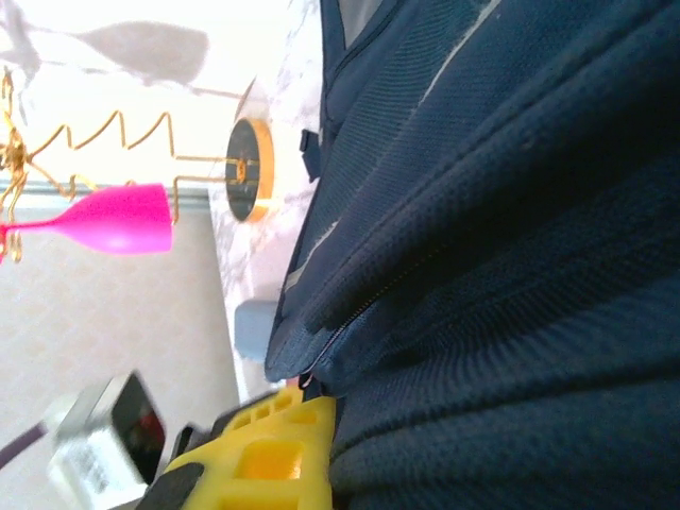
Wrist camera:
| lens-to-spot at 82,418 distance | 0.170 m |
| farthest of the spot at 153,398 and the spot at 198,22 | the spot at 153,398 |
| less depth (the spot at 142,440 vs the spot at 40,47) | the spot at 142,440 |
